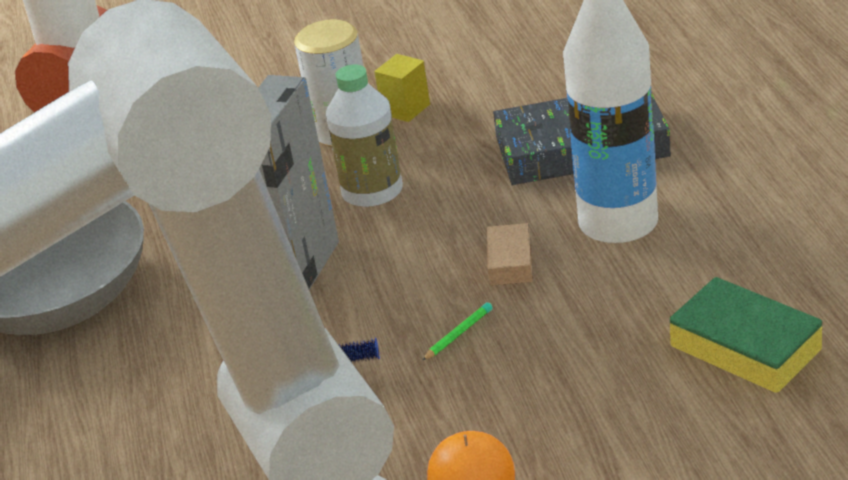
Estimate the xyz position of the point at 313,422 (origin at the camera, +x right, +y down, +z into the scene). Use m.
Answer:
(-0.074, 0.123, 1.063)

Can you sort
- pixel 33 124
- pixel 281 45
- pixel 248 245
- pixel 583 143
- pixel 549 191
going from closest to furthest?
pixel 33 124 < pixel 248 245 < pixel 583 143 < pixel 549 191 < pixel 281 45

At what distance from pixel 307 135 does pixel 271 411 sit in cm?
43.4

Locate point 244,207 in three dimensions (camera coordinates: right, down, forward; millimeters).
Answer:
(-111, -20, 974)

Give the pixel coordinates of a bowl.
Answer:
[73,275]

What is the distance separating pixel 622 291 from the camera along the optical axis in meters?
1.426

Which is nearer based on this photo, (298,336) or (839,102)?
(298,336)

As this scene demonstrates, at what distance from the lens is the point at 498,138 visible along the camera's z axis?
5.353 feet

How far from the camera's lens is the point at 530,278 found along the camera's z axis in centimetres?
145.1

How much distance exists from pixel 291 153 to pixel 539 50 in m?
0.469

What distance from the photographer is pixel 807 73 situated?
5.512 feet

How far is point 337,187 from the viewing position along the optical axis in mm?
1622

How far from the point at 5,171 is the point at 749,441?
63.8 cm

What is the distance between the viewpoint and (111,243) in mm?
1558

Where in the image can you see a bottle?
[363,140]

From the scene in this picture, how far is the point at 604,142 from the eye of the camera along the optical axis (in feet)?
4.660

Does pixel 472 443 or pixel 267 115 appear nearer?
pixel 267 115

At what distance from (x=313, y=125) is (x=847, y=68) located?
0.598 meters

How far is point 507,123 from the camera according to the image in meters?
1.615
